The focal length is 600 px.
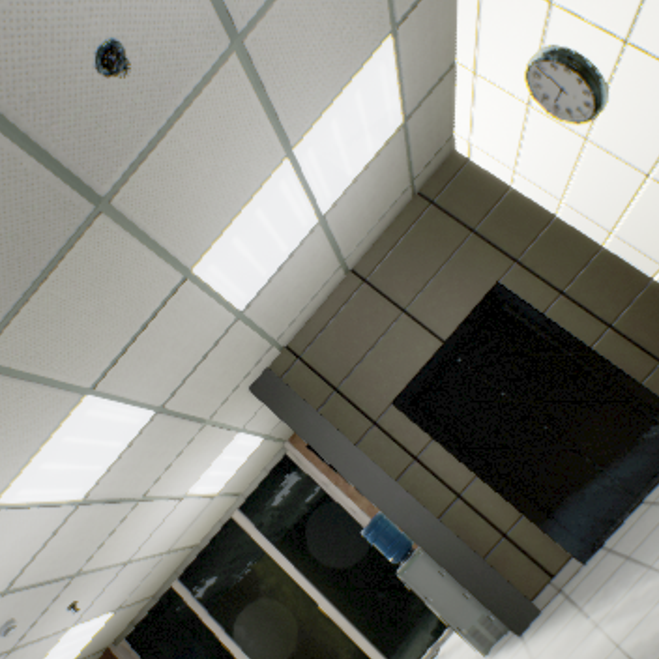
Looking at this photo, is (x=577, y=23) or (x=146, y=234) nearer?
(x=146, y=234)

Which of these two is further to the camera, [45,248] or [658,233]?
[658,233]

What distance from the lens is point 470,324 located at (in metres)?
5.70

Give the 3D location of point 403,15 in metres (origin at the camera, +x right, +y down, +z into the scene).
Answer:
(0.44, -1.94, 3.98)

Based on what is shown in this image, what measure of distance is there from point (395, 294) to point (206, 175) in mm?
2934

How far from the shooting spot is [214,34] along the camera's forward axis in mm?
2808

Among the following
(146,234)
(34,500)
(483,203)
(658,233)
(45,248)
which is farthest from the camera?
(483,203)

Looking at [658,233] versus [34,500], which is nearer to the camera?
[34,500]

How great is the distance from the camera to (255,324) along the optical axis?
203 inches

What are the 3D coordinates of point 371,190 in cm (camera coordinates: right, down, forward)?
(33, -116, 525)

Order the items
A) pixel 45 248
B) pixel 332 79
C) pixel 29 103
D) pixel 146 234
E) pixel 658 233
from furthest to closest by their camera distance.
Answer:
1. pixel 658 233
2. pixel 332 79
3. pixel 146 234
4. pixel 45 248
5. pixel 29 103

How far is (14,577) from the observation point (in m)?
4.55

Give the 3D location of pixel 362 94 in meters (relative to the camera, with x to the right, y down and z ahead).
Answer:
(0.20, -1.53, 4.15)

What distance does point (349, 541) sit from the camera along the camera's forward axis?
322 inches

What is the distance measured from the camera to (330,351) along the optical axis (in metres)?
5.92

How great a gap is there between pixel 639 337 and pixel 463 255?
1.69 m

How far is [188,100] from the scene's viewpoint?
294 centimetres

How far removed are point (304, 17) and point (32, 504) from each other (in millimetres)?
3599

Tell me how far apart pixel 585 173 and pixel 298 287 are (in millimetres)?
2444

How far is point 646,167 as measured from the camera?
14.4 ft

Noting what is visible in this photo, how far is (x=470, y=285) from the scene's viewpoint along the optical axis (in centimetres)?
583

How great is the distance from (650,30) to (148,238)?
9.58ft

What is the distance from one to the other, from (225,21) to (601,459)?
4575 mm
